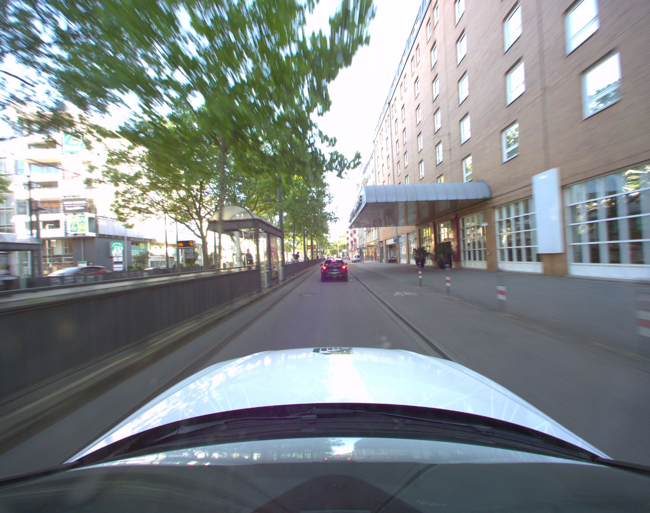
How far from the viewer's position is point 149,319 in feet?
11.2

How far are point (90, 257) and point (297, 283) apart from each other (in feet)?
151

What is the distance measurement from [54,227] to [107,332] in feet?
205

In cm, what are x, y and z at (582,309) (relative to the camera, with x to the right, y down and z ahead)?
(568, 120, 545)

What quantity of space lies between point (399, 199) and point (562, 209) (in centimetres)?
706

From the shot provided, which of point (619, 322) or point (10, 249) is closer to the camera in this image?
point (619, 322)

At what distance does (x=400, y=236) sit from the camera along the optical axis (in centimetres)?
3332

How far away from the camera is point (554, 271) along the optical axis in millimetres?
10530

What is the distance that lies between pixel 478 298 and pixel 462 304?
1.00m

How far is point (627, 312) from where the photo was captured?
495 cm

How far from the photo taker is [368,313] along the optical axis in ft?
22.3

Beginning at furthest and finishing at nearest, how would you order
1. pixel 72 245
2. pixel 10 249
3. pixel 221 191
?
pixel 72 245
pixel 10 249
pixel 221 191

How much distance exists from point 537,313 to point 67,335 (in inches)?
305

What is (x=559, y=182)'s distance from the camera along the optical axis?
1010 centimetres

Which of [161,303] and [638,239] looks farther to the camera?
[638,239]

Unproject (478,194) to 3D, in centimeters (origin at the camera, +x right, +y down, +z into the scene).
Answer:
(873, -349, 1423)

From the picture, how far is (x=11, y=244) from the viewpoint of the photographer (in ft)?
38.5

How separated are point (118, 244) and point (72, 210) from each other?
8.22 metres

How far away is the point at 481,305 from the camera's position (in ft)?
21.2

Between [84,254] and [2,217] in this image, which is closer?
[84,254]

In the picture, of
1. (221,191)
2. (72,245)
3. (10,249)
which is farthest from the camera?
(72,245)

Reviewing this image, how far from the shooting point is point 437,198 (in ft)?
46.6

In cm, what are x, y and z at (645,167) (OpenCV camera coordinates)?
(986, -271, 760)
